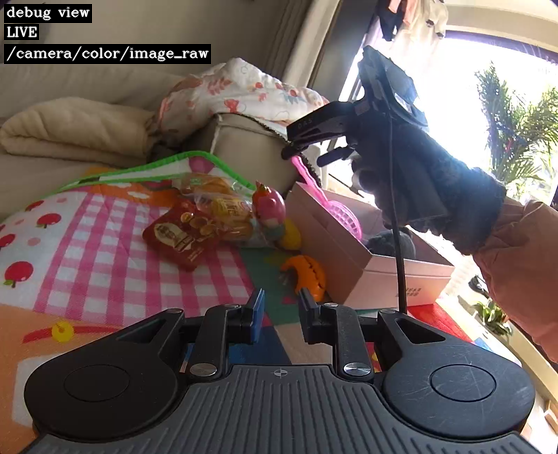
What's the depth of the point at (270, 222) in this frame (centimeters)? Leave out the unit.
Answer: 28.1
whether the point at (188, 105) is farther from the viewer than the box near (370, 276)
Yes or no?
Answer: Yes
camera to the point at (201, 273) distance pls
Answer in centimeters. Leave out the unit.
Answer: 23.1
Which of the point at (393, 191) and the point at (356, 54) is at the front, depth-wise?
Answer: point at (393, 191)
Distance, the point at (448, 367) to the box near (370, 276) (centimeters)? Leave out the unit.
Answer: 18.3
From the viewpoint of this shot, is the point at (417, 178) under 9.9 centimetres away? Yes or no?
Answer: No
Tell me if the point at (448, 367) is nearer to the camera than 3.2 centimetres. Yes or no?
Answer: No
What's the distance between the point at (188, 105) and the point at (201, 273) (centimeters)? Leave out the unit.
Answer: 39.0
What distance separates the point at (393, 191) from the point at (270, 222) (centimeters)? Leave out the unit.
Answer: 13.2
